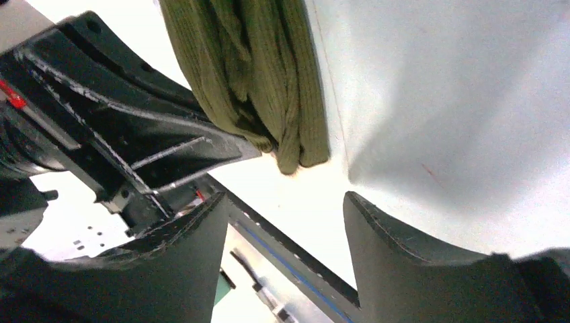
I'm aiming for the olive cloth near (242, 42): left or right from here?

Left.

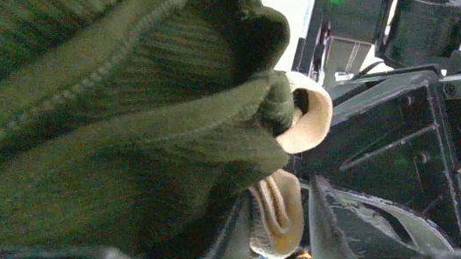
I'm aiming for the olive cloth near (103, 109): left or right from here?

Left.

